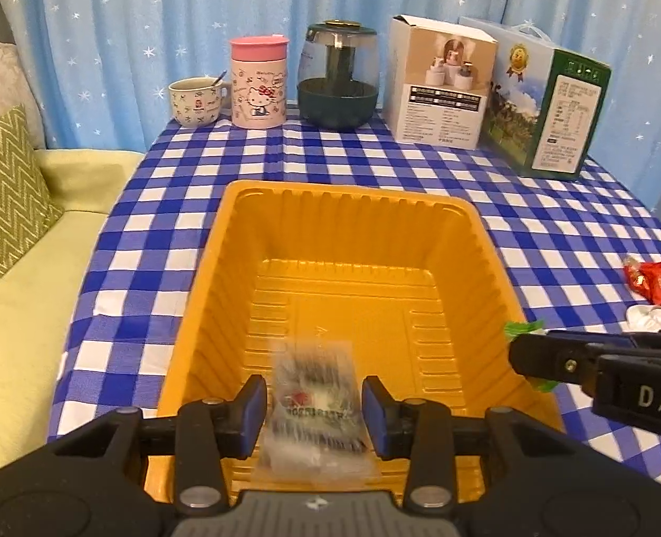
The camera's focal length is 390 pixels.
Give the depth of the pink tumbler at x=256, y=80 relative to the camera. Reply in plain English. Close to 0.53 metres.
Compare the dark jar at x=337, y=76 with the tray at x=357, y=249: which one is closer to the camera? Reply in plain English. Should be the tray.
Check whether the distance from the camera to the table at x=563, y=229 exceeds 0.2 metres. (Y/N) Y.
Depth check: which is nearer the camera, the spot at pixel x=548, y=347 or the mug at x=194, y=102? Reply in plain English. It's the spot at pixel x=548, y=347.
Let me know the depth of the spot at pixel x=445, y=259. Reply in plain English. Roughly 0.34 metres from the viewpoint.
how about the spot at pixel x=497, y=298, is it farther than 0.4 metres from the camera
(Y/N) N.
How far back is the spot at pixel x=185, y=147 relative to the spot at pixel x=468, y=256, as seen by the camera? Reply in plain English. 0.20 metres.
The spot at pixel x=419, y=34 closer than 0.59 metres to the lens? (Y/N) Y.
